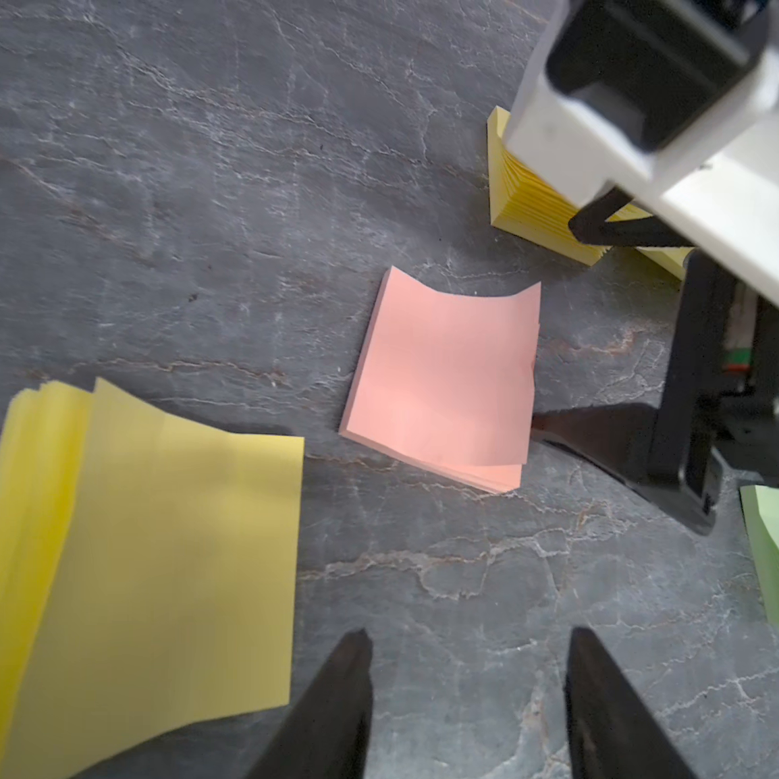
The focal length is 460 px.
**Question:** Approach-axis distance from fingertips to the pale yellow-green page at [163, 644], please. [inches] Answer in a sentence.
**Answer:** The pale yellow-green page at [163, 644] lies ahead of the gripper tips, along the gripper axis, by 0.8 inches.

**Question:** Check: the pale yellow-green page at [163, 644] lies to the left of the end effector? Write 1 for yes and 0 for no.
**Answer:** 1

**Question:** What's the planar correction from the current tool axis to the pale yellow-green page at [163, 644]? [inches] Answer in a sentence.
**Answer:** The in-plane displacement from the gripper axis to the pale yellow-green page at [163, 644] amounts to 3.2 inches to the left and 0.9 inches down.

